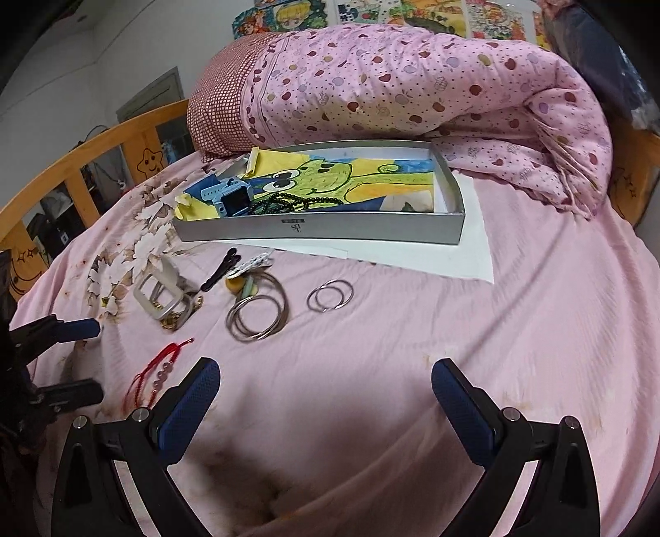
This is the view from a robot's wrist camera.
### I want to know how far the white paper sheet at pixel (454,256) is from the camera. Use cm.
Approximately 21.1 centimeters.

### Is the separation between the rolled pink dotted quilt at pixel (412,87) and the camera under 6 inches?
No.

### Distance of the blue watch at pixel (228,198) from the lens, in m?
Approximately 0.299 meters.

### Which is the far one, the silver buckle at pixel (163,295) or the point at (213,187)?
The point at (213,187).

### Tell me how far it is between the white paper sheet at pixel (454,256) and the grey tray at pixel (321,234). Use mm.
Approximately 130 millimeters.

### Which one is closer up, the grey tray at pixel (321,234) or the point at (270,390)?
The point at (270,390).

